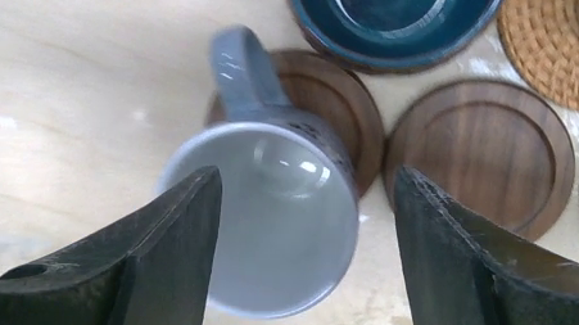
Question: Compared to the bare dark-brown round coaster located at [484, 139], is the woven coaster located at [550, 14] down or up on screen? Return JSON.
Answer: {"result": "up"}

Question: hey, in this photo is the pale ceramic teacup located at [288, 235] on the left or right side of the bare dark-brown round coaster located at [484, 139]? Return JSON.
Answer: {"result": "left"}

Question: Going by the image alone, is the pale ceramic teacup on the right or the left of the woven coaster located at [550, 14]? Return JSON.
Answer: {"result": "left"}

